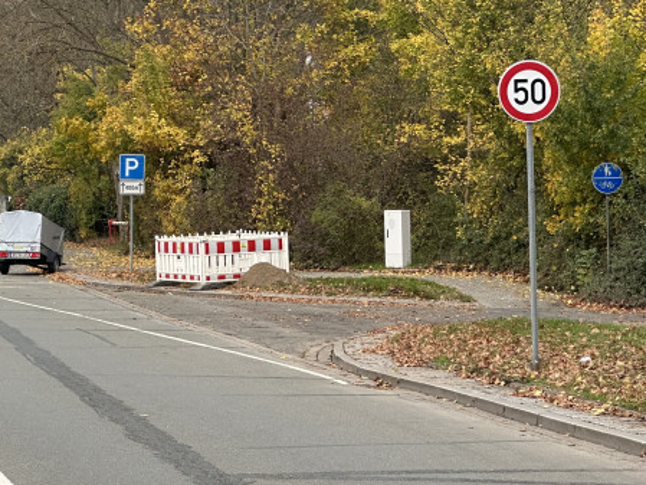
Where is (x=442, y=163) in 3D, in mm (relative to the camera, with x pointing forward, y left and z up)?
(34761, -3245, 2155)

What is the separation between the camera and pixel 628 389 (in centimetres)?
1216

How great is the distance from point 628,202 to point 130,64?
20002mm

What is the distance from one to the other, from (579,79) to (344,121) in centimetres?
1247

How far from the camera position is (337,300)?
83.8 feet

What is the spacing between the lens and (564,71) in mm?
25749

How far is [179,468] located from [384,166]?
83.6 ft

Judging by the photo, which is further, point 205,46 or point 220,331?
point 205,46

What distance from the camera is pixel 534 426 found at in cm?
1120

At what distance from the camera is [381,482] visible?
8.63 metres

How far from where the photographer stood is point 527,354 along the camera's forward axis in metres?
14.7

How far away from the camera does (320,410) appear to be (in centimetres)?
1198

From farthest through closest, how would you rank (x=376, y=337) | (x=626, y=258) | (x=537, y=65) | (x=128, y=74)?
(x=128, y=74) → (x=626, y=258) → (x=376, y=337) → (x=537, y=65)

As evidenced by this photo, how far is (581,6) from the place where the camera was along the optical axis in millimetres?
21072

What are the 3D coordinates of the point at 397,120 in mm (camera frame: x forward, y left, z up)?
(38307, -2243, 3676)

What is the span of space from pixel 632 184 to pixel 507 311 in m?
5.15

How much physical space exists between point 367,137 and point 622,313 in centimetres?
1524

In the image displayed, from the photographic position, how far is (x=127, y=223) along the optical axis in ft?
136

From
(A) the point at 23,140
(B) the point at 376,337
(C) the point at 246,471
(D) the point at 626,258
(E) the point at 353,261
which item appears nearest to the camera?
(C) the point at 246,471

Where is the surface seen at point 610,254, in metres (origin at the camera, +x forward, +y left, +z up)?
(25.55, -5.71, -0.23)

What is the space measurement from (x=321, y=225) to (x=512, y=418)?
20602 millimetres

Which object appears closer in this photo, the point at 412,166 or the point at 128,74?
the point at 412,166

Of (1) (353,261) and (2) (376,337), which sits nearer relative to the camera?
(2) (376,337)
